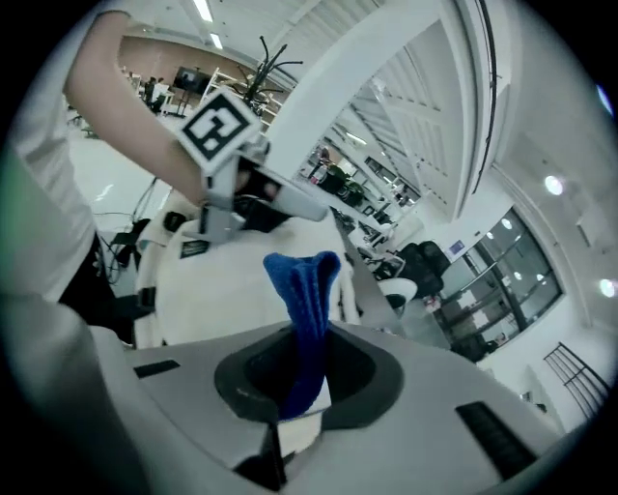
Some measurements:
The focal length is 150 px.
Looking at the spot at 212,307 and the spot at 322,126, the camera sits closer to the spot at 212,307.
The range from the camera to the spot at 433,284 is 97.7 centimeters.
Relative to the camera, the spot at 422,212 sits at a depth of 441.0 centimeters.
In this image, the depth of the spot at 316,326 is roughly 8.5 centimeters.
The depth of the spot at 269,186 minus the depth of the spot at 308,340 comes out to 5.9 centimeters.
